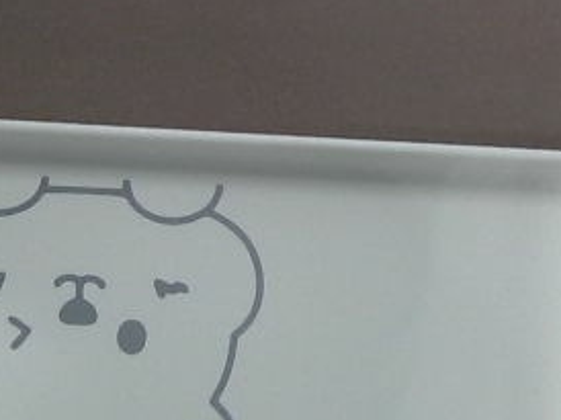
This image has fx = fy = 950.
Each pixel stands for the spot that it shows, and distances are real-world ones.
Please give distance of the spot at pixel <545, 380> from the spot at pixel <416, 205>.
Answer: roughly 62 mm
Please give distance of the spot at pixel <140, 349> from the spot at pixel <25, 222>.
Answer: roughly 48 mm
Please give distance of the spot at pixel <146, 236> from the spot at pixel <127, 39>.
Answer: roughly 58 mm
